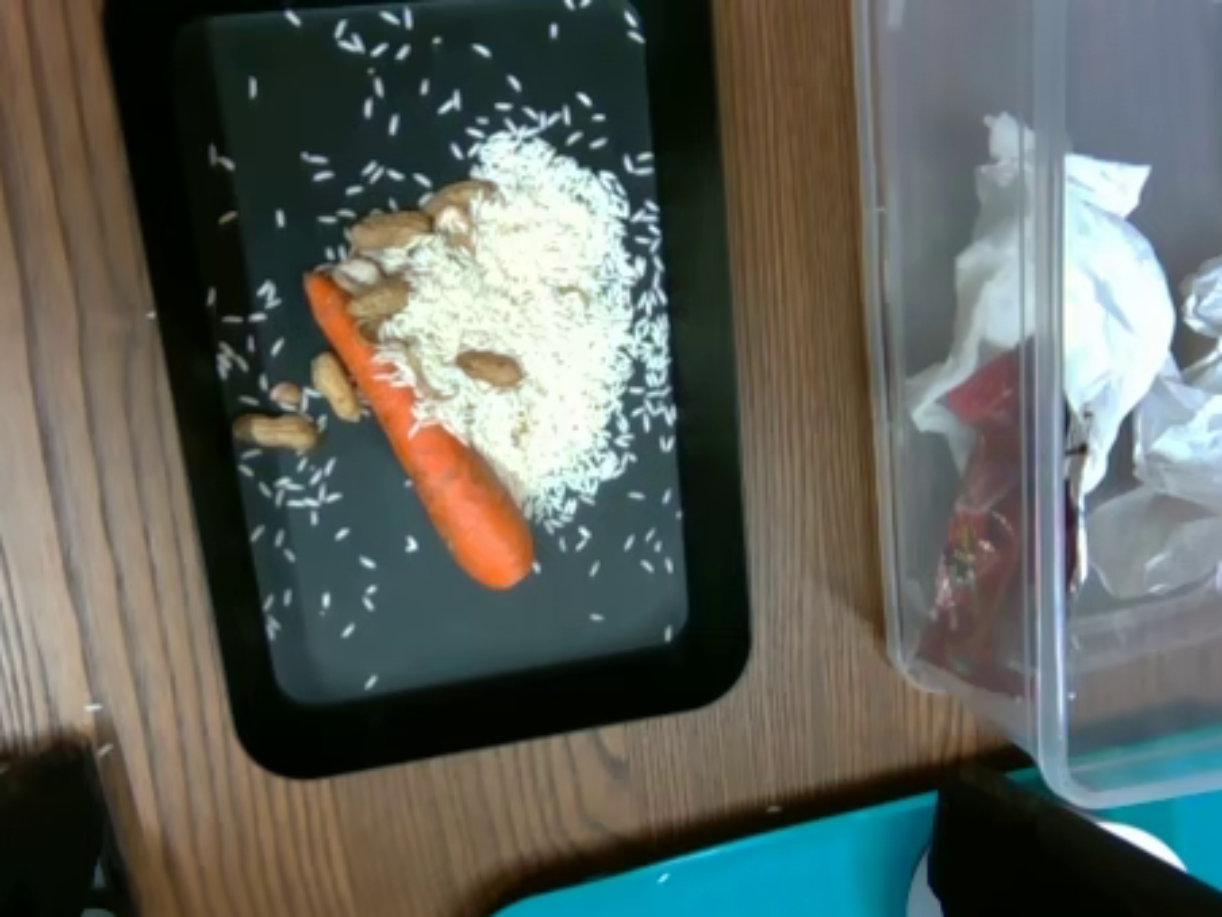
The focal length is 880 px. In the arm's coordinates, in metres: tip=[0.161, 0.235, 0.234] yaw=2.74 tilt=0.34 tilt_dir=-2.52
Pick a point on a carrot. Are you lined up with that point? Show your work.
Carrot: at (477, 518)
Spot straight below the gripper: (401, 476)
Gap right in the image ≈ 0.025 m
Gap up in the image ≈ -0.012 m
Image right, in the arm's axes = (cos(yaw), sin(yaw)) = (cos(2.74), sin(2.74)) = (-0.920, 0.391)
Image up, in the arm's axes = (-sin(yaw), cos(yaw)) = (-0.391, -0.920)
Move = gap right × image right + gap up × image up = 0.025 × (-0.920, 0.391) + (-0.012) × (-0.391, -0.920) = (-0.018, 0.021) m
New position = tip + move = (0.161, 0.235) + (-0.018, 0.021) = (0.143, 0.256) m
Distance to move = √((-0.018)² + 0.021²) = 0.028 m
Lined up (within 0.02 m)? 0.028 ≥ 0.02, so no
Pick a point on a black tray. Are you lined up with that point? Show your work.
Black tray: at (471, 666)
Spot straight below the gripper: (401, 476)
Gap right in the image ≈ 0.026 m
Gap up in the image ≈ -0.077 m
Image right, in the arm's axes = (cos(yaw), sin(yaw)) = (cos(2.74), sin(2.74)) = (-0.920, 0.391)
Image up, in the arm's axes = (-sin(yaw), cos(yaw)) = (-0.391, -0.920)
Move = gap right × image right + gap up × image up = 0.026 × (-0.920, 0.391) + (-0.077) × (-0.391, -0.920) = (0.006, 0.081) m
New position = tip + move = (0.161, 0.235) + (0.006, 0.081) = (0.167, 0.316) m
Distance to move = √(0.006² + 0.081²) = 0.081 m
Lined up (within 0.02 m)? 0.081 ≥ 0.02, so no
